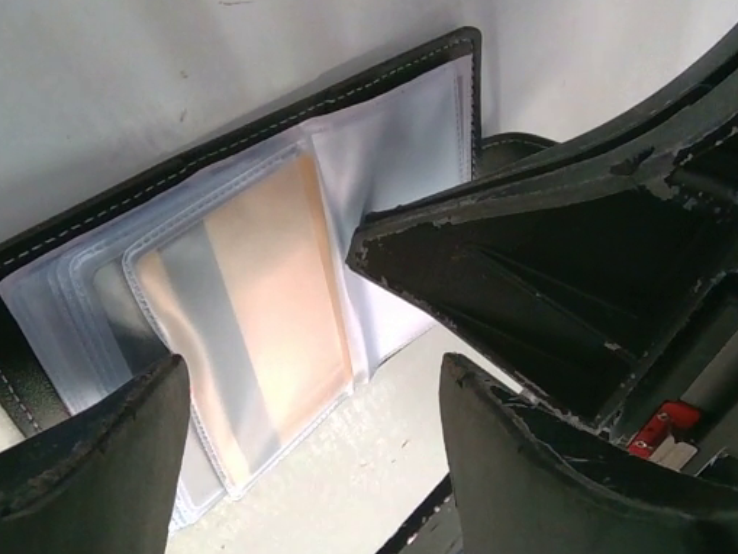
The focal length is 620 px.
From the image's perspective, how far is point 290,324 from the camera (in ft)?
0.595

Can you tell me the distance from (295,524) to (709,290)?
0.569ft

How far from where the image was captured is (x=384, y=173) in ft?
0.600

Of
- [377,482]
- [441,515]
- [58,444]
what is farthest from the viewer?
[441,515]

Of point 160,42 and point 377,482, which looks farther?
point 377,482

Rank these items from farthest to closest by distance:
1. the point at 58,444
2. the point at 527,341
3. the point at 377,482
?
1. the point at 377,482
2. the point at 527,341
3. the point at 58,444

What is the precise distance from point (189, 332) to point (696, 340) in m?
0.115

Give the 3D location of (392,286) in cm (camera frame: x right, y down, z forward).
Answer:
(0.6, 0.3, 17.8)

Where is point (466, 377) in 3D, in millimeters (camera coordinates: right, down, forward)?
(19, 20, 124)

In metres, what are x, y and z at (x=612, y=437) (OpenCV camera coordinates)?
(0.058, 0.038, 0.152)

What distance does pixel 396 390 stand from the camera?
0.248 m

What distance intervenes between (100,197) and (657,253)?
0.122 metres

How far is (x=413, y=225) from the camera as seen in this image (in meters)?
0.166

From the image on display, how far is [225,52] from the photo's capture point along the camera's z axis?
0.451ft

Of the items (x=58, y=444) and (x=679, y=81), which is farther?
(x=679, y=81)

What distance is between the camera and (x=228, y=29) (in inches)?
5.33

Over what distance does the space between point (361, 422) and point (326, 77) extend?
0.135 metres

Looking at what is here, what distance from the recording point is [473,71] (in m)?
0.193

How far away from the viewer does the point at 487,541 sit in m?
0.106

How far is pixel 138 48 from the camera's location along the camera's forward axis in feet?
0.405

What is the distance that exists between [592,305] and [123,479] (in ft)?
0.369

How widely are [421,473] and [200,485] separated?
0.141 meters

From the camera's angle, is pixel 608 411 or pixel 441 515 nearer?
pixel 608 411
